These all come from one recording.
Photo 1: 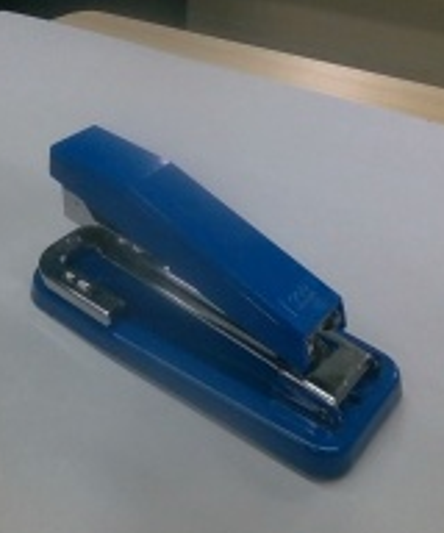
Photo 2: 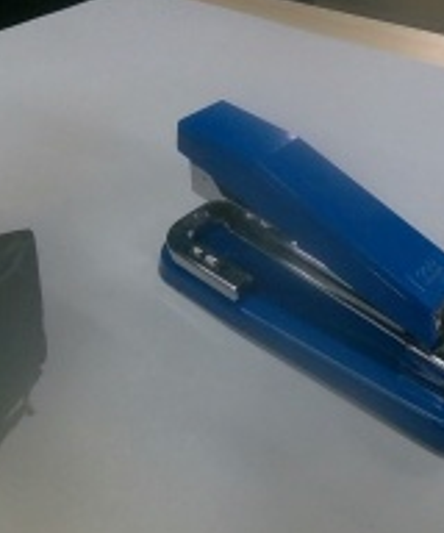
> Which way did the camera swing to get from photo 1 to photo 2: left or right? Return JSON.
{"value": "left"}
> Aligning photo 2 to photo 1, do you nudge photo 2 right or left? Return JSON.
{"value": "left"}
